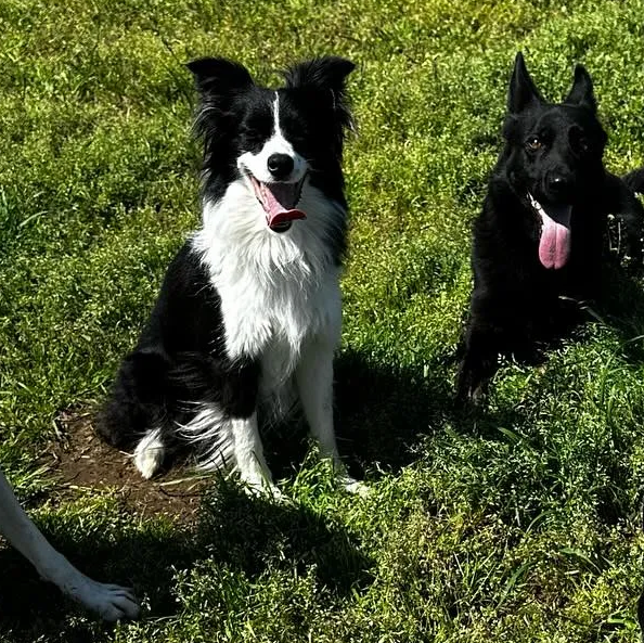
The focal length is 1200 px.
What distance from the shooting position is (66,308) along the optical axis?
17.1 ft

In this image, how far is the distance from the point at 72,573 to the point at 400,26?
4.57m

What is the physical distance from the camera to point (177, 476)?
439 cm

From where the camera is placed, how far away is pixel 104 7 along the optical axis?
7754 mm

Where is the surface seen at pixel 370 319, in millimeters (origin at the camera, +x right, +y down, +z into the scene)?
(206, -3, 5095)

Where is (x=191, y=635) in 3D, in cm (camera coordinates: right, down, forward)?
(-40, 96, 360)

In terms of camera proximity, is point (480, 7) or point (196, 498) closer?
point (196, 498)

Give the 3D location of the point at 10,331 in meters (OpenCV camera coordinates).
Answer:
(-1.30, 0.05, 5.09)

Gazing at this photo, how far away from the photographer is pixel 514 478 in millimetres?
4026

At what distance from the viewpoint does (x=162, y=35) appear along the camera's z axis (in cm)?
747

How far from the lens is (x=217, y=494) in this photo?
4116mm

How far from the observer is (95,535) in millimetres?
4088

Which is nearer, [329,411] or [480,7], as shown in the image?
[329,411]

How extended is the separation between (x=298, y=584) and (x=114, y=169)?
10.1 ft

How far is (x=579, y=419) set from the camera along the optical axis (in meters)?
4.13

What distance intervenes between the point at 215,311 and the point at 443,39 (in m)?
3.59

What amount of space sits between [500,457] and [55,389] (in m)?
1.84

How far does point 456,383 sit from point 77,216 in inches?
84.7

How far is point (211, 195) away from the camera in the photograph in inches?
163

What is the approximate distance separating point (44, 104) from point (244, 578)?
3775mm

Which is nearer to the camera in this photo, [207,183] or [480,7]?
[207,183]
